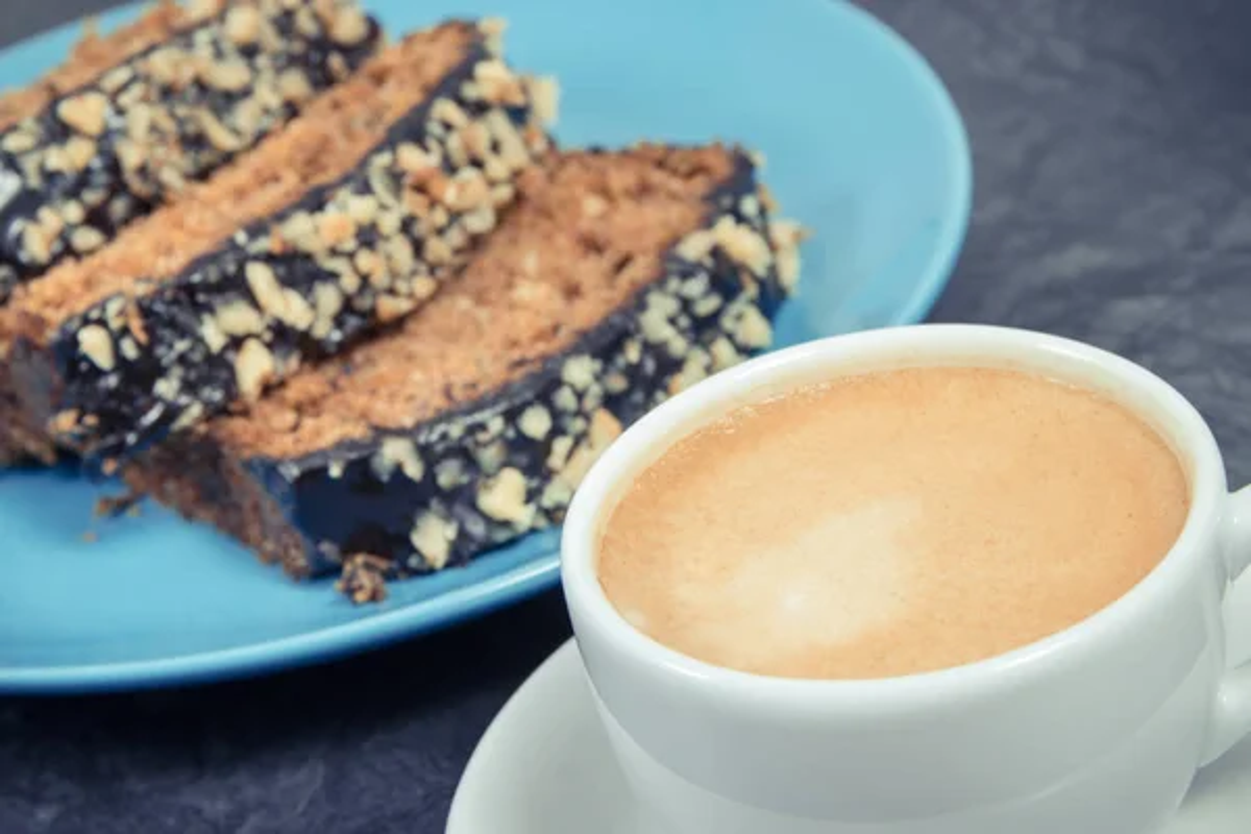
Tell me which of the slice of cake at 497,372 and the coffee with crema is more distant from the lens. slice of cake
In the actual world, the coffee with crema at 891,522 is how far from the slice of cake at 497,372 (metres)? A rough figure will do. 0.14
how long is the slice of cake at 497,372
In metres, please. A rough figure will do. 0.10
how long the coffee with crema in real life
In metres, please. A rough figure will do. 0.07
